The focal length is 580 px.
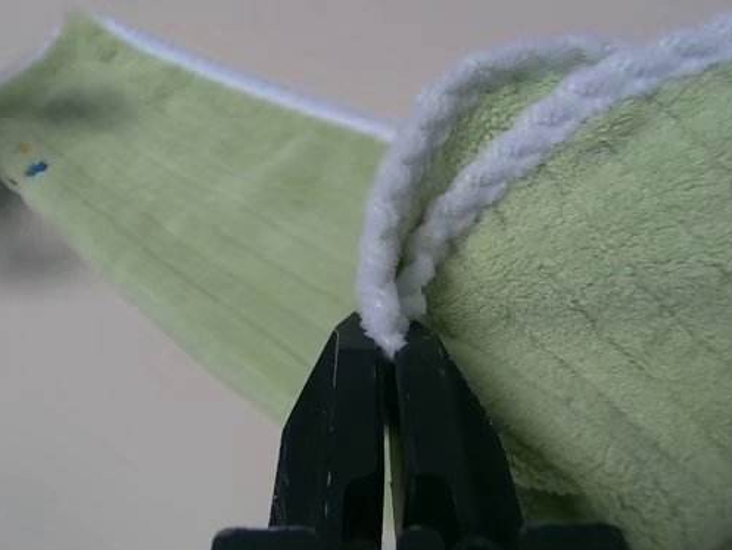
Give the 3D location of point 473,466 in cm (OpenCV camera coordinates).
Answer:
(1.5, 2.8, 8.5)

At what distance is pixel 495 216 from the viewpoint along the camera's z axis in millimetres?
141

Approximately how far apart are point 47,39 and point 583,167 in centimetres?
40.8

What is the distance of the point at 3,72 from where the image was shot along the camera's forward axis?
376 millimetres

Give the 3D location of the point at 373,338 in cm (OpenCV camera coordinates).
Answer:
(0.1, 1.3, 11.4)

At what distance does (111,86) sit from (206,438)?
23.8 centimetres

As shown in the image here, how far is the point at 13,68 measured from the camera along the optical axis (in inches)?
14.73

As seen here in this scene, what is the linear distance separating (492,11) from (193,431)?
9.23 inches

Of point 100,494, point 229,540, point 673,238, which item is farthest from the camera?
point 100,494

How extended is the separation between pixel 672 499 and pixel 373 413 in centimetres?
7.3

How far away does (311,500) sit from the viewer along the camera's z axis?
0.08 m

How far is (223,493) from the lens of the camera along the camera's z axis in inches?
7.90

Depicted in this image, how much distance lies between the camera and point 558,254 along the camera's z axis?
0.440 feet

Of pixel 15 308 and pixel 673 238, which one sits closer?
pixel 673 238

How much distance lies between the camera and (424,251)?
14.2cm

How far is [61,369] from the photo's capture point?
248mm

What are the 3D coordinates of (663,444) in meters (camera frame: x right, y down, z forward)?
(0.062, 0.036, 0.125)

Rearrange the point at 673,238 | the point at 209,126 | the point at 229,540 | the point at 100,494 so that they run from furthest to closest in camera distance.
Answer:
the point at 209,126 → the point at 100,494 → the point at 673,238 → the point at 229,540

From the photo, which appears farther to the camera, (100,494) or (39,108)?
(39,108)

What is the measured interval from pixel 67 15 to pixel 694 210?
432 millimetres

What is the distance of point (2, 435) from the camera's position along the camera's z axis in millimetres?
240

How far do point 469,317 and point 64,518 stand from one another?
0.18 metres
